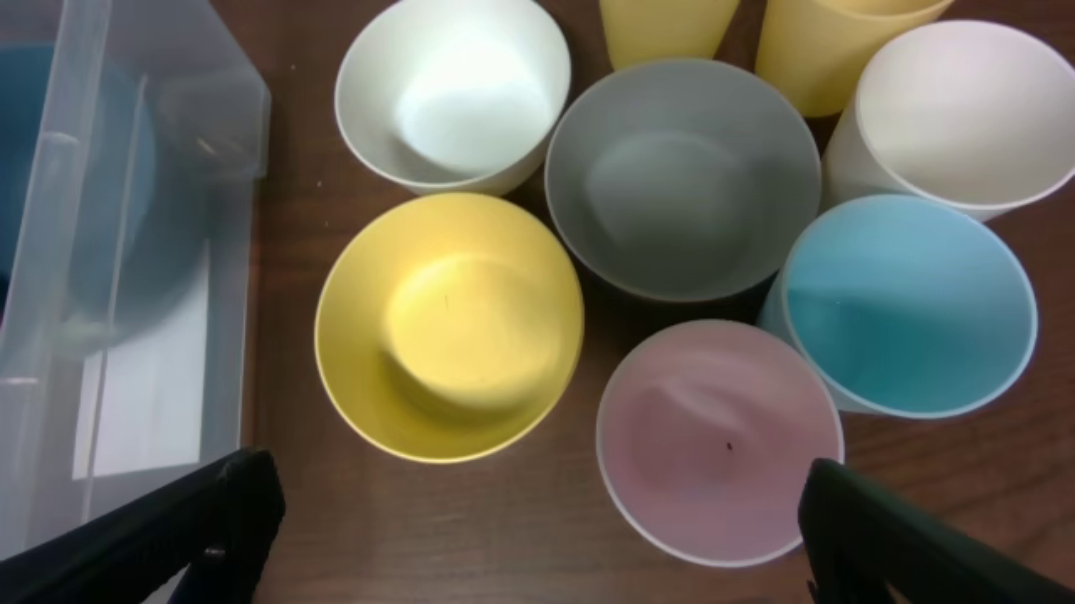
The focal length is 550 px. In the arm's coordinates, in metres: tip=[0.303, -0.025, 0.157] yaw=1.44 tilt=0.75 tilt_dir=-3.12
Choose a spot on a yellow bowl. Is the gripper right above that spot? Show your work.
Yellow bowl: at (450, 324)
Where the gripper would land: (581, 483)
Offset right in the image ≈ -0.064 m
Offset up in the image ≈ 0.076 m
Image right, in the arm's axes = (cos(yaw), sin(yaw)) = (cos(1.44), sin(1.44)) = (0.130, 0.991)
Image up, in the arm's axes = (-sin(yaw), cos(yaw)) = (-0.991, 0.130)
Move = offset right * image right + offset up * image up = -0.064 * (0.130, 0.991) + 0.076 * (-0.991, 0.130) = (-0.084, -0.054) m
Target = tip + move = (0.303, -0.025) + (-0.084, -0.054) = (0.219, -0.079) m
Length of the move = sqrt((-0.084)^2 + (-0.054)^2) = 0.100 m
Lined up (within 0.02 m)? 0.100 >= 0.02, so no
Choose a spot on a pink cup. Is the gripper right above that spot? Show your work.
Pink cup: at (719, 442)
Where the gripper would land: (581, 483)
Offset right in the image ≈ 0.063 m
Offset up in the image ≈ 0.018 m
Image right, in the arm's axes = (cos(yaw), sin(yaw)) = (cos(1.44), sin(1.44)) = (0.130, 0.991)
Image up, in the arm's axes = (-sin(yaw), cos(yaw)) = (-0.991, 0.130)
Move = offset right * image right + offset up * image up = 0.063 * (0.130, 0.991) + 0.018 * (-0.991, 0.130) = (-0.010, 0.065) m
Target = tip + move = (0.303, -0.025) + (-0.010, 0.065) = (0.293, 0.040) m
Length of the move = sqrt((-0.010)^2 + 0.065^2) = 0.066 m
Lined up (within 0.02 m)? 0.066 >= 0.02, so no
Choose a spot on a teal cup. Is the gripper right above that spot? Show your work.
Teal cup: at (907, 302)
Where the gripper would land: (581, 483)
Offset right in the image ≈ 0.139 m
Offset up in the image ≈ 0.074 m
Image right, in the arm's axes = (cos(yaw), sin(yaw)) = (cos(1.44), sin(1.44)) = (0.130, 0.991)
Image up, in the arm's axes = (-sin(yaw), cos(yaw)) = (-0.991, 0.130)
Move = offset right * image right + offset up * image up = 0.139 * (0.130, 0.991) + 0.074 * (-0.991, 0.130) = (-0.055, 0.147) m
Target = tip + move = (0.303, -0.025) + (-0.055, 0.147) = (0.248, 0.122) m
Length of the move = sqrt((-0.055)^2 + 0.147^2) = 0.157 m
Lined up (within 0.02 m)? 0.157 >= 0.02, so no
